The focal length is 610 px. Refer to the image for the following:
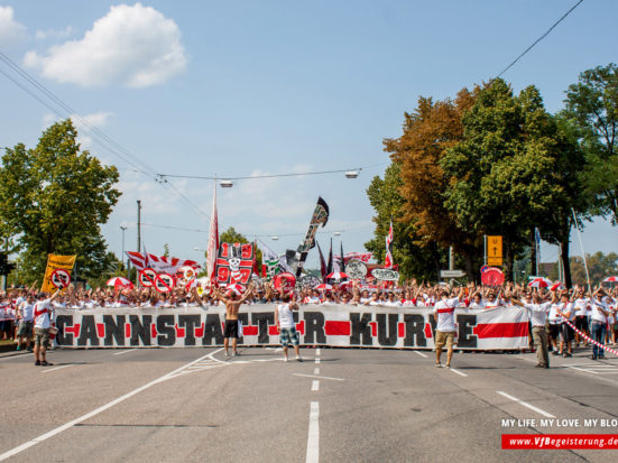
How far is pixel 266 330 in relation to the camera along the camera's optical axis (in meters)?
21.4

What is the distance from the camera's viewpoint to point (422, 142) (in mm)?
43291

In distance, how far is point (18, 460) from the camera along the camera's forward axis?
619 cm

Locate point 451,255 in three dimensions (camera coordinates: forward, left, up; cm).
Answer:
(3818, -888, -147)

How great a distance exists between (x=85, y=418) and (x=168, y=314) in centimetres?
1350

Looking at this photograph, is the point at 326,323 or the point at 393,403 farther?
the point at 326,323

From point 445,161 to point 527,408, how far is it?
104 feet

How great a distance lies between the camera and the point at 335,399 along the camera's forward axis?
991 centimetres

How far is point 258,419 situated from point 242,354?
10.4 m

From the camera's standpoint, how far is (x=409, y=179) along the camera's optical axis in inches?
1662

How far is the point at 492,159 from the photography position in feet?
125

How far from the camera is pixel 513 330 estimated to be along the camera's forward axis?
66.5 ft

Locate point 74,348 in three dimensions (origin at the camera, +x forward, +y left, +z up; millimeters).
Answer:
(22399, 8696, -4328)

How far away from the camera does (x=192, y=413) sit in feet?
28.7

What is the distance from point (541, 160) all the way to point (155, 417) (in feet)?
104

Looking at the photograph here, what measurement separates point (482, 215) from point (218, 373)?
28.0 metres

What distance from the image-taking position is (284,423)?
8.02m

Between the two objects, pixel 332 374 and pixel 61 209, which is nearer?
pixel 332 374

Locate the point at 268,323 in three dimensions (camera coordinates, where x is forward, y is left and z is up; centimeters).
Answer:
(2141, 142, -324)

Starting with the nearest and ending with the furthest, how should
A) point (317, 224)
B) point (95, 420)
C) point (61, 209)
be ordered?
point (95, 420) → point (317, 224) → point (61, 209)

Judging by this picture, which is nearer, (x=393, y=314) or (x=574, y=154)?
(x=393, y=314)

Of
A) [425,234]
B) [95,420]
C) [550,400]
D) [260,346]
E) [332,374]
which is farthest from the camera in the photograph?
[425,234]

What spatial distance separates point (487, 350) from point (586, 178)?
28089mm
